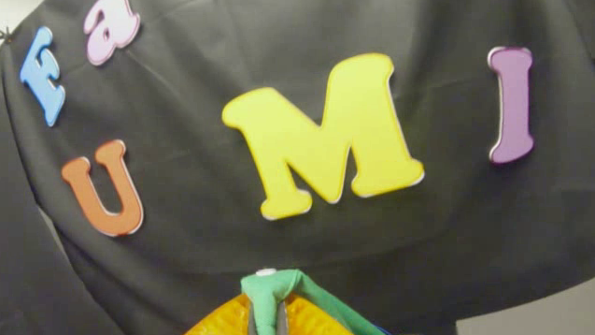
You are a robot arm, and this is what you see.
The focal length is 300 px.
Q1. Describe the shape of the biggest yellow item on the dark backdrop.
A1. It is shaped like a capital letter M.

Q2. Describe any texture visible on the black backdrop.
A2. Faint creases and wrinkles

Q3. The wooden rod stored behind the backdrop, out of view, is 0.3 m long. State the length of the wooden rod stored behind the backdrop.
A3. The wooden rod is 0.3 m long.

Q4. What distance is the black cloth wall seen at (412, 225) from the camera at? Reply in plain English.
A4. About 63.5 cm.

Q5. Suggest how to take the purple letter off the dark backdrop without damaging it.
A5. Grip its edges and peel gently.

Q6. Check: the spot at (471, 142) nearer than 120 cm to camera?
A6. yes

